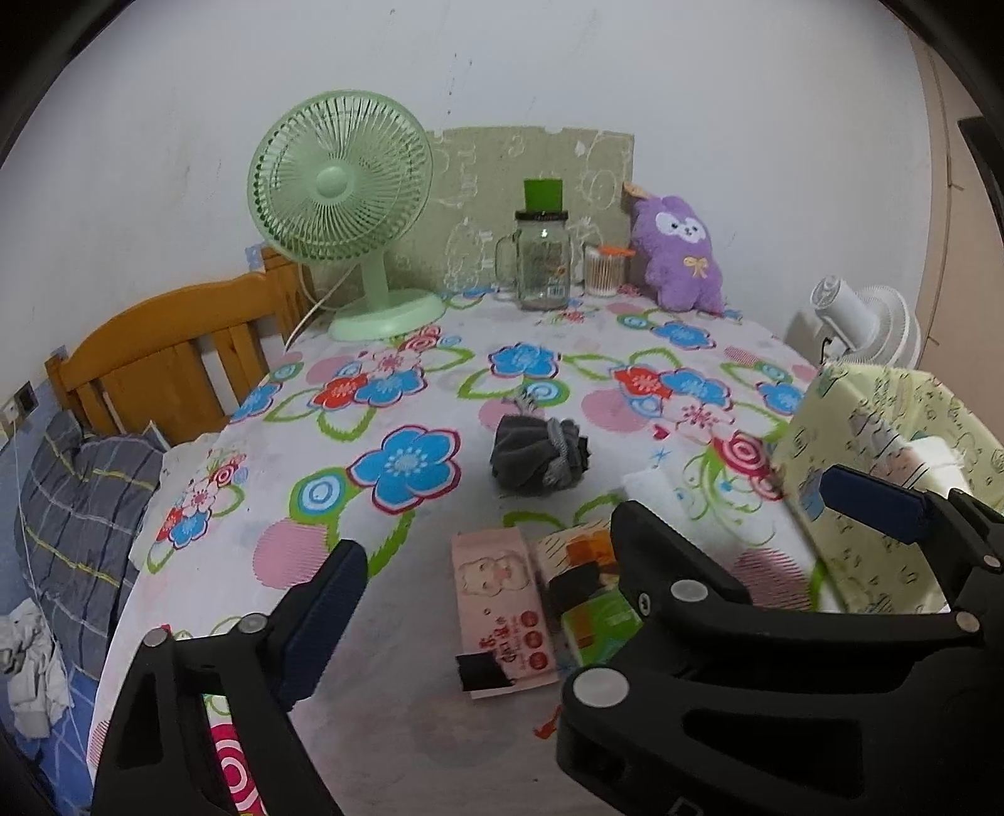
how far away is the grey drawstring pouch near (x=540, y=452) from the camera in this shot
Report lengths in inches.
About 8.9 in.
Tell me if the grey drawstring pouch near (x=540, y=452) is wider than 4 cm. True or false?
True
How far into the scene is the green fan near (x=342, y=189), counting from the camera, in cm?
Approximately 31.4 cm.
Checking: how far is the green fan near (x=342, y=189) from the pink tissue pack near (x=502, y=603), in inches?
roughly 15.9 in
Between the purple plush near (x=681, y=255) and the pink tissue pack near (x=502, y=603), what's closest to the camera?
The pink tissue pack, by the look of it.
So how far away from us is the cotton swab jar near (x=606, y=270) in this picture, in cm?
Around 54.4 cm.
